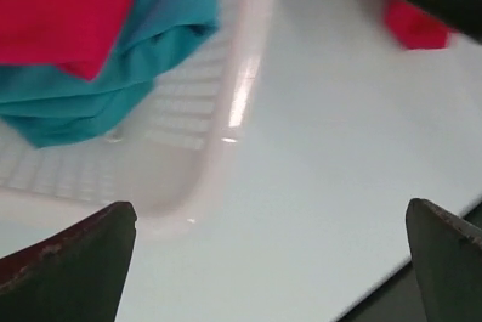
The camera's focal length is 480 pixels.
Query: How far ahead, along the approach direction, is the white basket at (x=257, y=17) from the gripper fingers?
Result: About 14.4 cm along the axis.
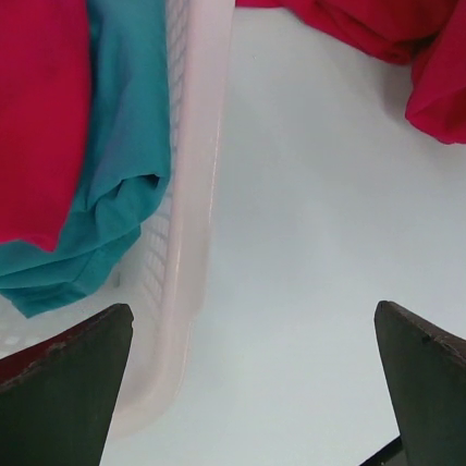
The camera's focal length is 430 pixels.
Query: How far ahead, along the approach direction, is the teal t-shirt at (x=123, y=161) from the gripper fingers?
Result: About 8.9 cm along the axis.
